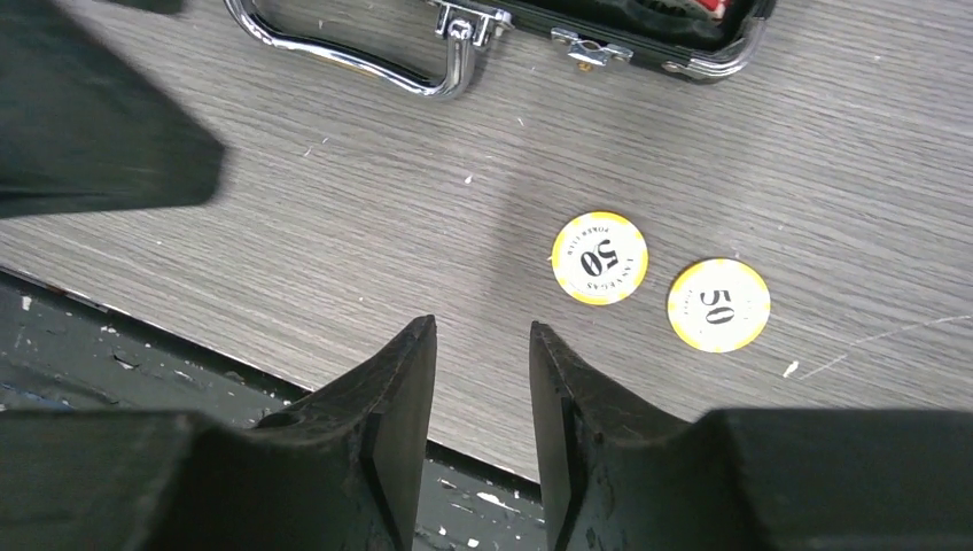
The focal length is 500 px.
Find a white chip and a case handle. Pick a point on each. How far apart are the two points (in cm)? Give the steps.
White chip: pixel (717, 293), depth ≈ 20.4 cm
Case handle: pixel (457, 31), depth ≈ 17.7 cm
Gap in the image plane ≈ 14.2 cm
Depth gap = 20.4 - 17.7 = 2.7 cm
Total distance = √(gap in the image plane² + depth gap²) = √(14.2² + 2.7²) = 14.5 cm
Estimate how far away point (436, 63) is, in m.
0.211
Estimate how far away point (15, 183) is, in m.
0.075
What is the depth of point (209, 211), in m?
0.247
